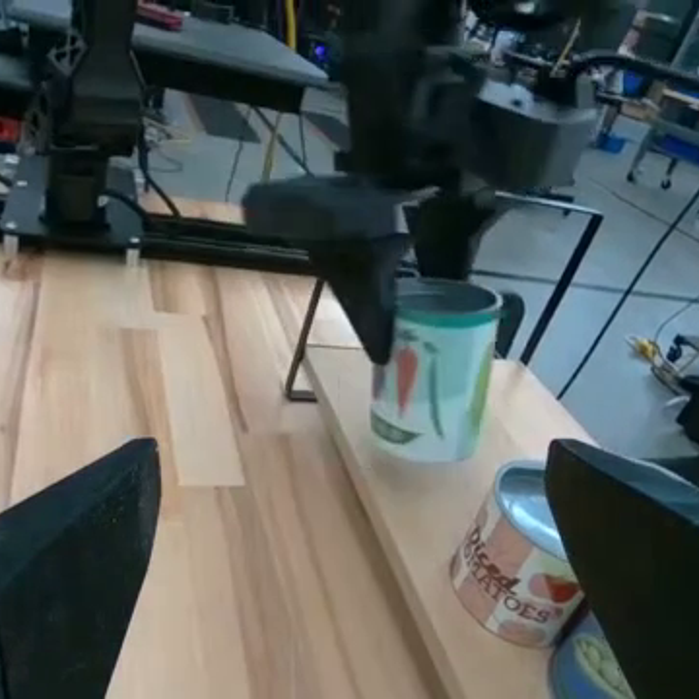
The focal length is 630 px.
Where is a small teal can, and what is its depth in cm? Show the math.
Position in the image: (432, 385)
Opposite edges: (417, 459), (447, 280)
Span in the image = sqrt((447 - 417)**2 + (459 - 280)**2) = 181 px
Physical span ~ 9.9 cm
Distance = focal length * physical span / span in the image = 630 * 9.9 / 181 = 34.5 cm
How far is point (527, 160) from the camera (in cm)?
26.8
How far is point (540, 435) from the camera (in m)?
0.438
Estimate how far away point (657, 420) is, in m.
2.320
